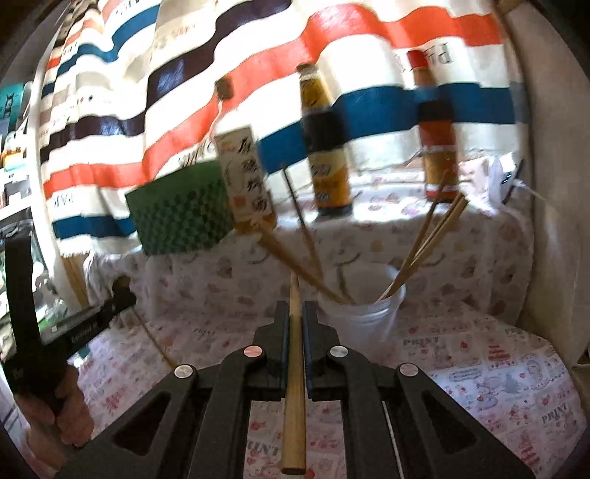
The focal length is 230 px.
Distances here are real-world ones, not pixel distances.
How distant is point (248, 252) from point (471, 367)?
1.162 feet

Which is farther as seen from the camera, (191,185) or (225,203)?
(225,203)

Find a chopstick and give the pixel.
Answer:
(294, 405)

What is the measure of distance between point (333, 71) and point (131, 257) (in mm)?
535

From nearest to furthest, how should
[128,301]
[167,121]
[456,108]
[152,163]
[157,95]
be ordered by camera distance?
[128,301]
[456,108]
[157,95]
[167,121]
[152,163]

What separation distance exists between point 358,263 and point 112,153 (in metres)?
0.571

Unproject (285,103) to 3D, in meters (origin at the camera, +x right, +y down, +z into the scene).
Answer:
(-0.014, -0.226, 0.300)

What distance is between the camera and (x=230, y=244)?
1.131 feet

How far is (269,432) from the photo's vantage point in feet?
0.585

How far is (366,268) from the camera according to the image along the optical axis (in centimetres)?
27.8

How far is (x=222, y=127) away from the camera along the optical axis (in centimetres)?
29.0

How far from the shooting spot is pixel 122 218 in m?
0.410

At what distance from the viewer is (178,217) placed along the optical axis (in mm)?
320

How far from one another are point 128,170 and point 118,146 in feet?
0.234

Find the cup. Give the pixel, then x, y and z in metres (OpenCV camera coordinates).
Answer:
[363,313], at (0.066, 0.062, 0.204)

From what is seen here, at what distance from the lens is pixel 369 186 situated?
38.1 cm

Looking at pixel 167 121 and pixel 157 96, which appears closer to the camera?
pixel 157 96

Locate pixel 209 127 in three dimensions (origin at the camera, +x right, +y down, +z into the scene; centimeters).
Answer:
(-16.2, -22.8, 36.1)

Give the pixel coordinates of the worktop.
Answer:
(498, 387)

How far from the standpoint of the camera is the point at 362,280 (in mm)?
277
